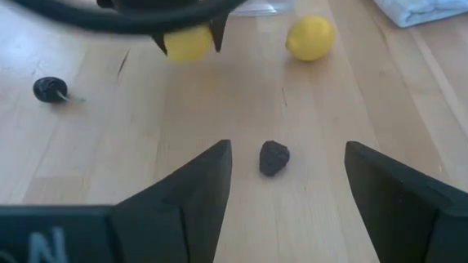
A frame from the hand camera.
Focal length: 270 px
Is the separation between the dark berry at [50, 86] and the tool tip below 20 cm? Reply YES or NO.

NO

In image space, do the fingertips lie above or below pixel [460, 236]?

above

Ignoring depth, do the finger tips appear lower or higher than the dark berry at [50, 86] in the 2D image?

lower

